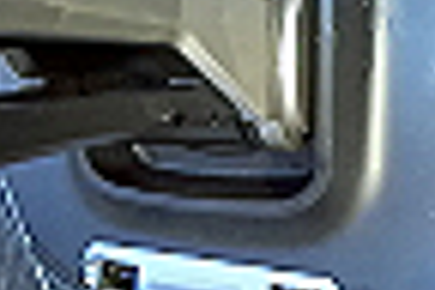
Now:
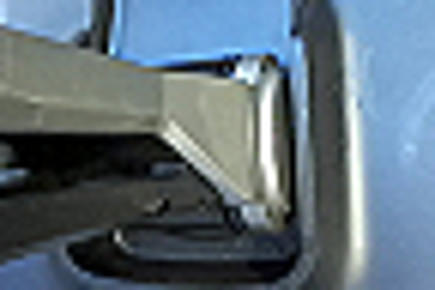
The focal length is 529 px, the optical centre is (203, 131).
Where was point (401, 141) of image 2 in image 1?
[429, 63]
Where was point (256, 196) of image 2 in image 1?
[272, 114]
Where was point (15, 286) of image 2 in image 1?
[40, 195]
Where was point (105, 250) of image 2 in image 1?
[126, 163]
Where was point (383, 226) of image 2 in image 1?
[402, 149]
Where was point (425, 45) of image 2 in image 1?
out of view
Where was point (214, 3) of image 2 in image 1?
out of view
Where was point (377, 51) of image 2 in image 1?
out of view
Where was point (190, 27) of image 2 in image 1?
out of view
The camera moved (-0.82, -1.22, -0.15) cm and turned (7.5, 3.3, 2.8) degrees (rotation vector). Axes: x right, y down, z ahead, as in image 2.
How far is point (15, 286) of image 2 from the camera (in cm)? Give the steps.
Match in image 1: (40, 195)
Lens distortion: small
Corrected for the turn = (40, 195) rotated by (-7.5, -3.3, -2.8) degrees = (6, 278)
Parallax in x = 6 − 15 = -9 px, too small to triangulate
Depth by eye ≈ 48.1 cm
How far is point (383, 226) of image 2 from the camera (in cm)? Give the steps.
Match in image 1: (402, 149)
Lens distortion: small
Corrected for the turn = (402, 149) rotated by (-7.5, -3.3, -2.8) degrees = (372, 209)
Parallax in y = 209 − 226 = -17 px
Pixels from centre = 209 − 131 = 78 px
Depth = (focal length × move down − pixels from centre × move ahead) ÷ parallax = (529 × (-1.22) − 78 × (-0.15)) ÷ (-17) = (-645.38 − (-11.7)) ÷ (-17) = -633.68 ÷ (-17) = 37.3 cm
